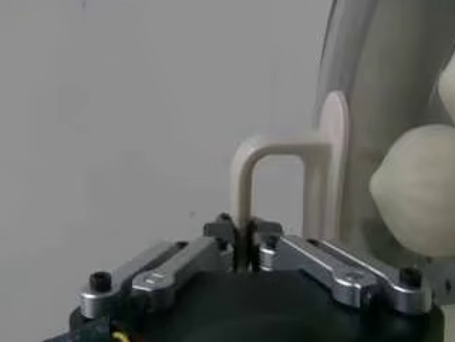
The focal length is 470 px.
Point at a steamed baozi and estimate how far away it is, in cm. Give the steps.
Pixel: (428, 178)
Endpoints: (426, 126), (426, 254)
Apparent span = 254 − 126 = 128 px
Actual span ≈ 7.4 cm
Depth = focal length × actual span ÷ apparent span = 470 × 7.4 ÷ 128 = 27.2 cm
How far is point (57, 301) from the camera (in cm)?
53.4
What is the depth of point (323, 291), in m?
0.159
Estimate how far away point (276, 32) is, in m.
0.520
